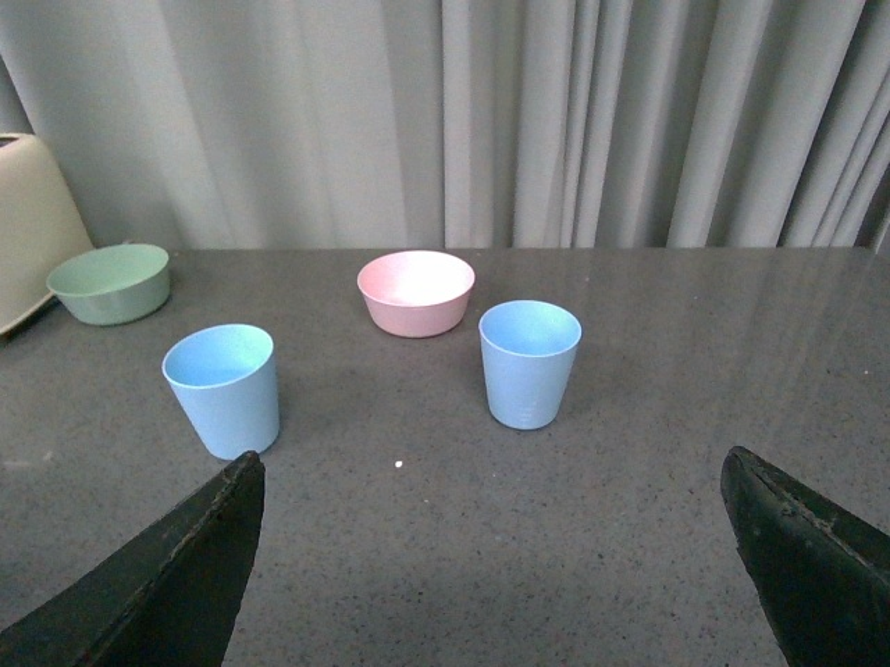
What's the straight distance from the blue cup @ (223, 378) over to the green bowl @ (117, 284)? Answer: 31.1 centimetres
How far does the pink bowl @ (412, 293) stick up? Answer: 4.5 centimetres
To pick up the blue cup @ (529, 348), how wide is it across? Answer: 6.7 centimetres
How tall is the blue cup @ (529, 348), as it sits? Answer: 8.2 centimetres
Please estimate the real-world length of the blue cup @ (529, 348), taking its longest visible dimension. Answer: 10.4 centimetres
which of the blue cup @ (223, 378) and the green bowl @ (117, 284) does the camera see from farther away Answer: The green bowl
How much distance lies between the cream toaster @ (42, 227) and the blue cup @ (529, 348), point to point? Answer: 56.6 centimetres
